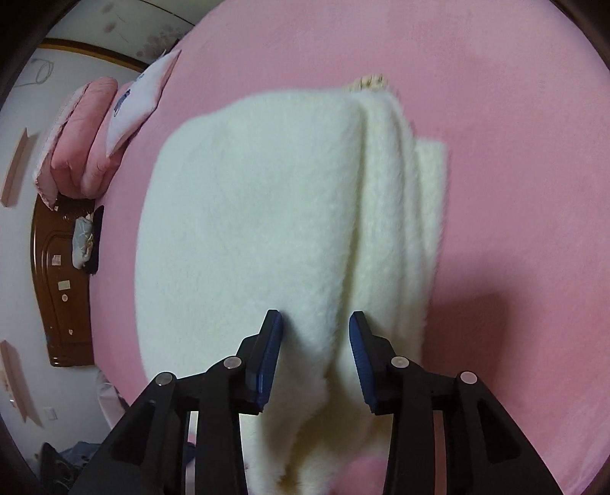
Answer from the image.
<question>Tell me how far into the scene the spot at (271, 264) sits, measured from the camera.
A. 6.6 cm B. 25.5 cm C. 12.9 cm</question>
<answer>C</answer>
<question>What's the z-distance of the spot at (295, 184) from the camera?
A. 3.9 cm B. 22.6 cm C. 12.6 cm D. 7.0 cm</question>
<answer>C</answer>
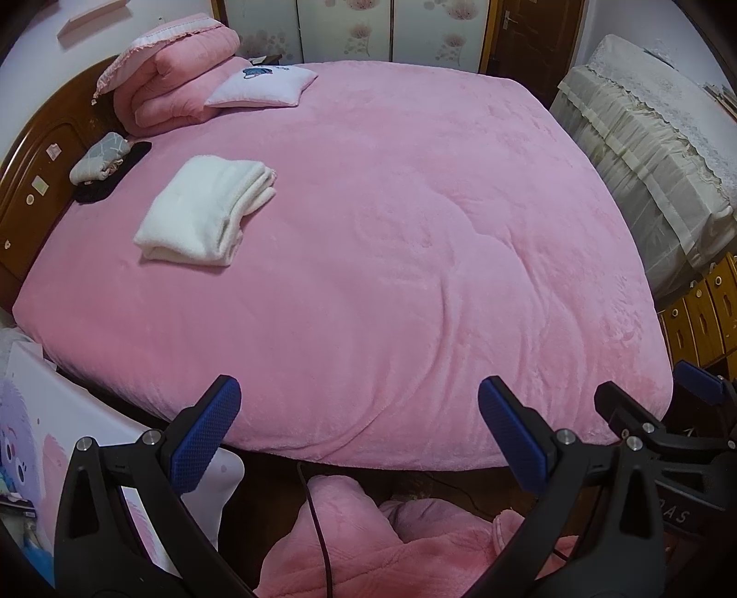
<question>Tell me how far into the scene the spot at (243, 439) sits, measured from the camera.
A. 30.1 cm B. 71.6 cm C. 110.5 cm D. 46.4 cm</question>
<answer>D</answer>
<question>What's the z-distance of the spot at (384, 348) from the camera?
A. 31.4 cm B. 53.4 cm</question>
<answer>B</answer>
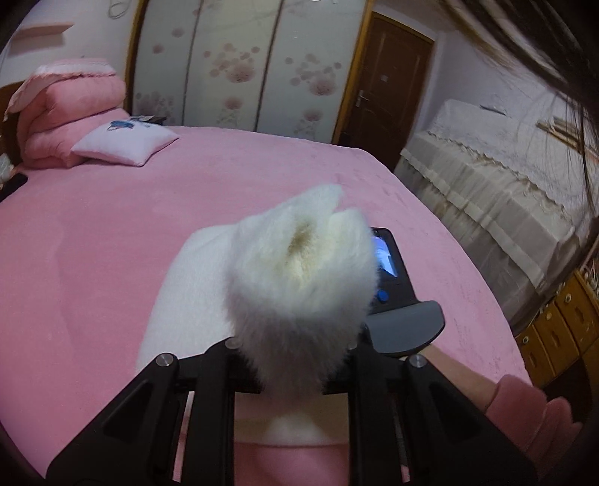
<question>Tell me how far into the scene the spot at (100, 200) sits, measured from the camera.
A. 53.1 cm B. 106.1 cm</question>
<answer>A</answer>
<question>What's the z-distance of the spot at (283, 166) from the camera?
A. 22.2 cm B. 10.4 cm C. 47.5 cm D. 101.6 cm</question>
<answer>D</answer>
